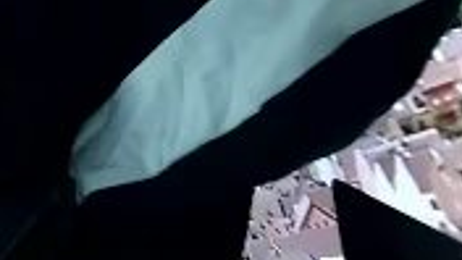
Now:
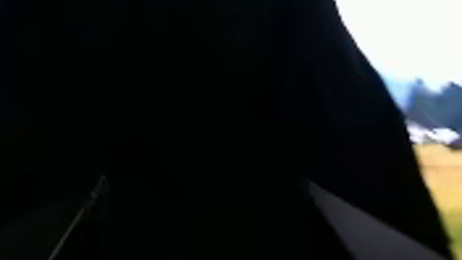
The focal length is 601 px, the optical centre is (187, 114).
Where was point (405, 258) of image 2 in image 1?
on the gripper
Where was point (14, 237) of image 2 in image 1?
on the gripper
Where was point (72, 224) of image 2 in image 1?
on the gripper
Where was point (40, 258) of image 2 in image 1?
on the gripper
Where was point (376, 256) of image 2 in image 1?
on the gripper
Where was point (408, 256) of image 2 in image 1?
on the gripper
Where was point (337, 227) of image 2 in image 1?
on the gripper
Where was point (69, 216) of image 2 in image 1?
on the gripper
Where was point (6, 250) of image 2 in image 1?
on the gripper
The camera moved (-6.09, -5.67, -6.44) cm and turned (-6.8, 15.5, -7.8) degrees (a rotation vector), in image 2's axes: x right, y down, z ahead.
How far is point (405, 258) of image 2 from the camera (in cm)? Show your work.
Match in image 1: it moves with the camera, so can't triangulate
Estimated depth ≈ 14.2 cm
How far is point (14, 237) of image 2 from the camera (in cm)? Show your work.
Match in image 1: it moves with the camera, so can't triangulate
Estimated depth ≈ 15.0 cm
